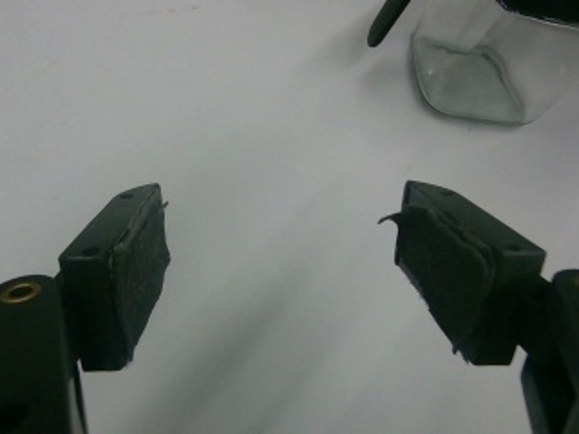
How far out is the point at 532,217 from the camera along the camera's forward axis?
214mm

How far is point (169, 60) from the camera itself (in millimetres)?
212

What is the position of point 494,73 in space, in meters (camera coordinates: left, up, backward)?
(-0.130, 0.092, -0.262)

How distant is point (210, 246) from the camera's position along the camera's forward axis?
0.169m

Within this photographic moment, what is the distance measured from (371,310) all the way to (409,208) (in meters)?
0.081

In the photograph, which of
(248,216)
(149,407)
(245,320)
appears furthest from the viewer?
(248,216)

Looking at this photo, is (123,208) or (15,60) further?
(15,60)

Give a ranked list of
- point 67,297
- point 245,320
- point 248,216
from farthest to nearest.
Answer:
point 248,216 → point 245,320 → point 67,297

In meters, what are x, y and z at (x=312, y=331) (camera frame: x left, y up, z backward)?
(-0.009, -0.047, -0.162)

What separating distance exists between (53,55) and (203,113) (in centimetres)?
8.7

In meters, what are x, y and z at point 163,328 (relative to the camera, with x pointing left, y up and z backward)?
(0.049, -0.044, -0.150)

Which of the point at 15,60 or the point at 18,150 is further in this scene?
the point at 15,60

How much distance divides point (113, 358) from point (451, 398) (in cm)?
13.9

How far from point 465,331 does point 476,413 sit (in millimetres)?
103

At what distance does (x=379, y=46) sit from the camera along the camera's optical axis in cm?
25.3

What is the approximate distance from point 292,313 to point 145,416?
67 mm

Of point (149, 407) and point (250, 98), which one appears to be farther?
point (250, 98)

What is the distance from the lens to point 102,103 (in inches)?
7.49

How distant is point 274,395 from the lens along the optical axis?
5.80 inches

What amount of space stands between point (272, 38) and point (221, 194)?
0.114m

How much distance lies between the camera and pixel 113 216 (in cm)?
8.4

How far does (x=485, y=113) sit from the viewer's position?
24.2cm

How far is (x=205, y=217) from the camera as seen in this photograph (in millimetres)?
174
